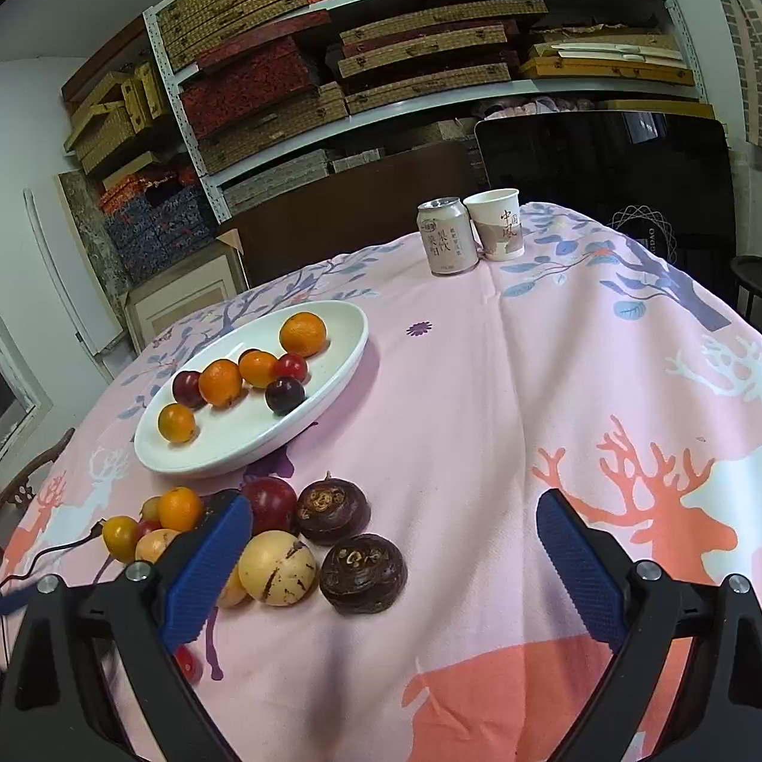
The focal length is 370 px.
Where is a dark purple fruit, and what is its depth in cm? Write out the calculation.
Pixel: (284, 395)
Endpoints: (269, 407), (299, 382)
Apparent span = √((299 − 269)² + (407 − 382)²) = 39 px
Real span ≈ 3.2 cm
Depth = focal length × real span ÷ apparent span = 370 × 3.2 ÷ 39 = 30.4 cm
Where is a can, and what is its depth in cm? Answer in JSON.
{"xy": [444, 221], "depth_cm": 40.2}
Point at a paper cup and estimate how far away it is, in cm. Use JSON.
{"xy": [494, 210], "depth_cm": 39.3}
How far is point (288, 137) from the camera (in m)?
0.952
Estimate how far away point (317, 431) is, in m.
0.275
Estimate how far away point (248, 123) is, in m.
0.906
